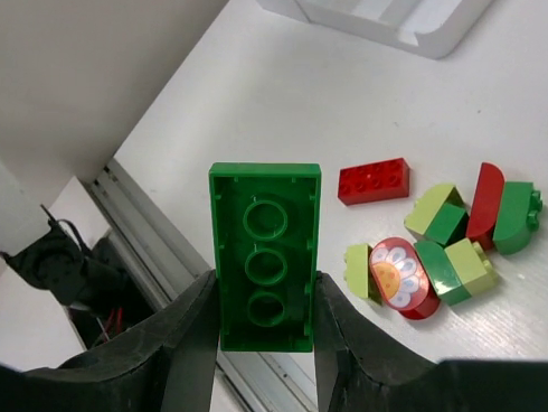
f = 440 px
(1) Quick one: the red lego at x=375, y=181 narrower than 8 cm? Return a boolean.
Solution: true
(2) How does the small green lego at x=265, y=204 compare with the red lego at x=375, y=181 in distance from the camera? Answer farther or closer.
Solution: closer
(3) Looking at the picture, would you say the small green lego at x=265, y=204 is left or right of the yellow-green lego at x=469, y=260?
Solution: left
(4) In this wrist-camera image, is the yellow-green lego at x=469, y=260 closer to the camera than the small green lego at x=265, y=204 or farther from it?
Solution: farther
